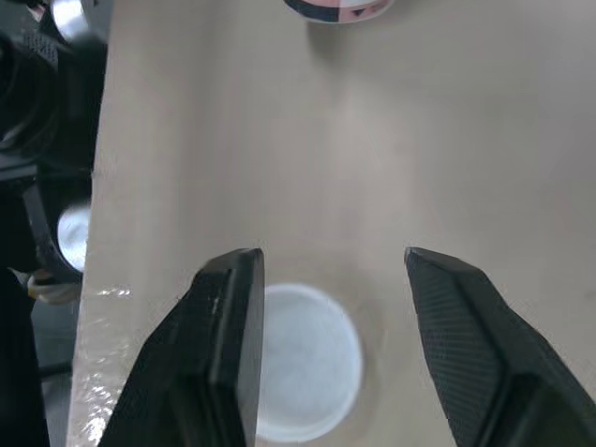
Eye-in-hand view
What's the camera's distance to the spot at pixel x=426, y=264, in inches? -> 3.5
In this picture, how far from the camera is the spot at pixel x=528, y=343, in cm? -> 6.2
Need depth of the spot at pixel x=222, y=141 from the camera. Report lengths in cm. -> 19.1
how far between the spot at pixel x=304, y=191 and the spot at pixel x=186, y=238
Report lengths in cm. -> 6.4
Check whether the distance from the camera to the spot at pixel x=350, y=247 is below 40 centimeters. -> Yes
